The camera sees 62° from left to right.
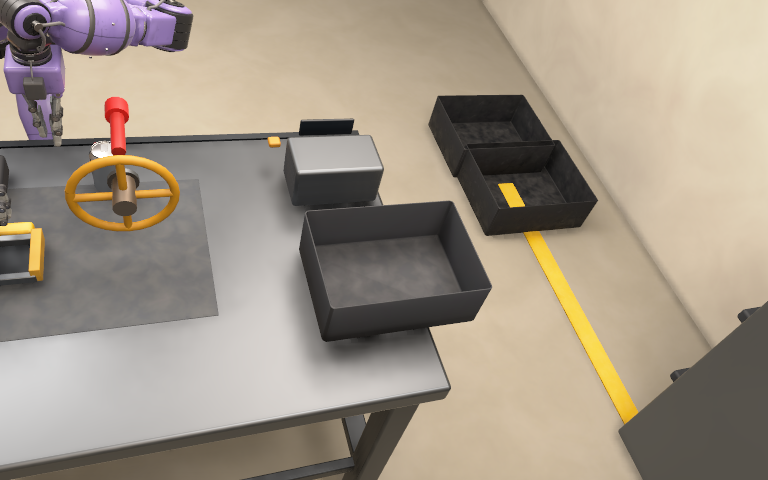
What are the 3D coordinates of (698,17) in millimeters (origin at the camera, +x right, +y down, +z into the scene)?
(1258, -890, 2546)

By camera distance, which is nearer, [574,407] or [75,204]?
[75,204]

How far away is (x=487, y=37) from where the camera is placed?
12.649 ft

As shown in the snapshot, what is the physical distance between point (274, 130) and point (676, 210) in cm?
181.2

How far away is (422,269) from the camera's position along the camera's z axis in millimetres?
1521

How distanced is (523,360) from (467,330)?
235 mm

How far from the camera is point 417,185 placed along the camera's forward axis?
2.888 m

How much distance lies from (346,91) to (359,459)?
2.042m

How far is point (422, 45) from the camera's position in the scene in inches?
143.62

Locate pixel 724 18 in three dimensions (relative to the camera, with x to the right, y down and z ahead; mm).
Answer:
(1302, -847, 2433)

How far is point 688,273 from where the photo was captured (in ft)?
8.882

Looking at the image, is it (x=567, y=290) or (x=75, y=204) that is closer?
(x=75, y=204)

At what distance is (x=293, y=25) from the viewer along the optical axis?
350.7cm

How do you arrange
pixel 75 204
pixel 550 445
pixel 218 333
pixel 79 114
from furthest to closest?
pixel 79 114
pixel 550 445
pixel 218 333
pixel 75 204

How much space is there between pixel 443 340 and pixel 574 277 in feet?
2.361

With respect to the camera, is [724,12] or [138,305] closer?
[138,305]

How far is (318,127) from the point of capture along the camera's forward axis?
1601 millimetres

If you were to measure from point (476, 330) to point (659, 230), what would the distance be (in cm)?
104.1

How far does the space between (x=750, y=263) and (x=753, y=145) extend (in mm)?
444

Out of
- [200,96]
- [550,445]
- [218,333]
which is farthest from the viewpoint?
[200,96]

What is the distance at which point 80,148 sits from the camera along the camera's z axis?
1.547m

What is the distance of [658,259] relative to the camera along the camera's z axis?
2.864m

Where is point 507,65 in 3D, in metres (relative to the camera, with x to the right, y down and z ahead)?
(0.718, -1.014, 3.699)
